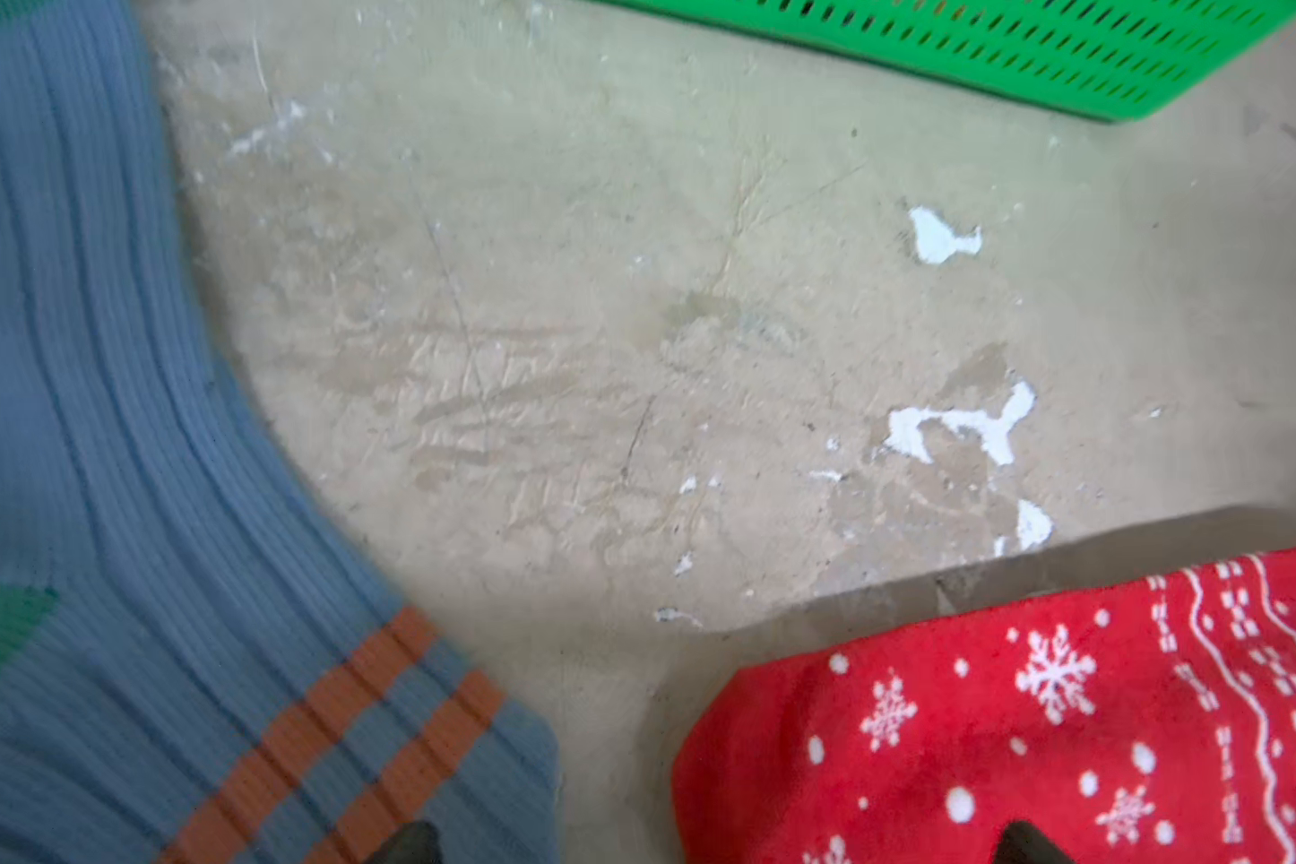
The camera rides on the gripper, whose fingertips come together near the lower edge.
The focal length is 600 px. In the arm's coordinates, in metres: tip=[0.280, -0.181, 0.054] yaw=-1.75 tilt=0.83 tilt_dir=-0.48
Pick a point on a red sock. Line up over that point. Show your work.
Red sock: pixel (1083, 782)
Spot straight below the gripper: (667, 823)
Error right in the picture ≈ 0.099 m
Error up in the picture ≈ 0.006 m
Picture right, in the arm's axes = (cos(yaw), sin(yaw)) = (cos(-1.75), sin(-1.75)) = (-0.178, -0.984)
Picture up, in the arm's axes = (-sin(yaw), cos(yaw)) = (0.984, -0.178)
Move = error right · picture right + error up · picture up = 0.099 · (-0.178, -0.984) + 0.006 · (0.984, -0.178) = (-0.012, -0.098) m
Target = tip + move = (0.280, -0.181) + (-0.012, -0.098) = (0.268, -0.279) m
Length of the move = √((-0.012)² + (-0.098)²) = 0.099 m
Lined up before the move (within 0.02 m)? 0.099 ≥ 0.02, so no
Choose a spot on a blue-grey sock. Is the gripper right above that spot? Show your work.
Blue-grey sock: pixel (106, 549)
Spot straight below the gripper: (667, 823)
Error right in the picture ≈ -0.108 m
Error up in the picture ≈ 0.048 m
Picture right, in the arm's axes = (cos(yaw), sin(yaw)) = (cos(-1.75), sin(-1.75)) = (-0.178, -0.984)
Picture up, in the arm's axes = (-sin(yaw), cos(yaw)) = (0.984, -0.178)
Move = error right · picture right + error up · picture up = -0.108 · (-0.178, -0.984) + 0.048 · (0.984, -0.178) = (0.066, 0.098) m
Target = tip + move = (0.280, -0.181) + (0.066, 0.098) = (0.346, -0.083) m
Length of the move = √(0.066² + 0.098²) = 0.118 m
Lined up (within 0.02 m)? 0.118 ≥ 0.02, so no
